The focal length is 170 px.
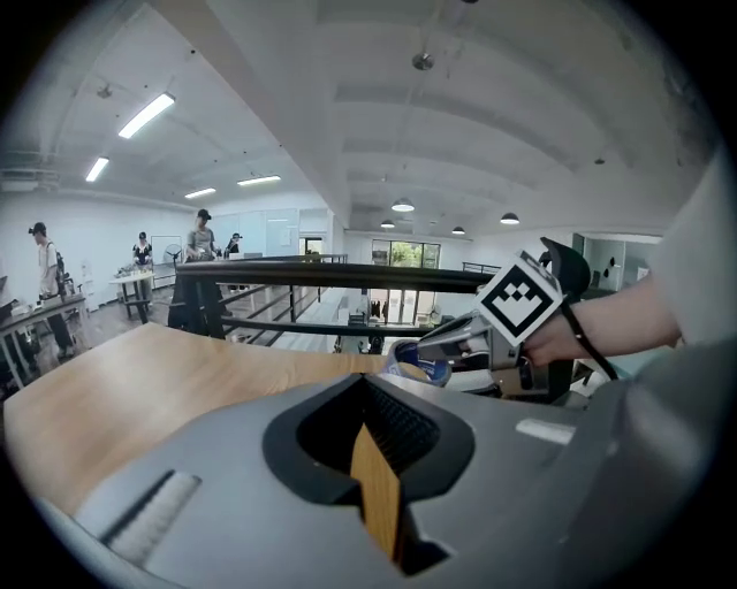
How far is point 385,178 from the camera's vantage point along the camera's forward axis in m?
4.96

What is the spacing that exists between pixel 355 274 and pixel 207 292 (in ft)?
2.26

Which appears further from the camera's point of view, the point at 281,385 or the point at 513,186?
the point at 513,186

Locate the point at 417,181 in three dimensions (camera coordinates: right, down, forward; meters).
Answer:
(1.636, -3.588, 4.929)

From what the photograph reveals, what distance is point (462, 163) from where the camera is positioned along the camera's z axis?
3.72 m

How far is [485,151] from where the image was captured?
3019mm

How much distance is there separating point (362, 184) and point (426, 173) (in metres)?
2.17

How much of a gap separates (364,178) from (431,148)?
7.704 ft

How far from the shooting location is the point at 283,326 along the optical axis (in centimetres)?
64.6

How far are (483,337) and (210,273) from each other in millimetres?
883

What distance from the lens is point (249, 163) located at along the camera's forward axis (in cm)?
373.0

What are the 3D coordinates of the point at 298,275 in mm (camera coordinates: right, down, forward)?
(-232, -56, 567)

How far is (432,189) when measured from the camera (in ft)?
17.08

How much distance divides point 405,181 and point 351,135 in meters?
2.48

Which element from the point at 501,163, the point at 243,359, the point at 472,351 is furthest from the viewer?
the point at 501,163

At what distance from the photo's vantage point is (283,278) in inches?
22.54

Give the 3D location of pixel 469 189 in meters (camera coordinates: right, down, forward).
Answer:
(3.498, -3.516, 4.906)

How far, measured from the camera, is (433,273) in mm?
583

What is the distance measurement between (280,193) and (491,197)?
7.41 meters

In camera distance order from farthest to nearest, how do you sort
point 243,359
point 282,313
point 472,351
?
point 282,313 → point 243,359 → point 472,351

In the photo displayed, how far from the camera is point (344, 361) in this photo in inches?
20.79

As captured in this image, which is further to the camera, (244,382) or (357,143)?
(357,143)

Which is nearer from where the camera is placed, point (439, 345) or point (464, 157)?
point (439, 345)
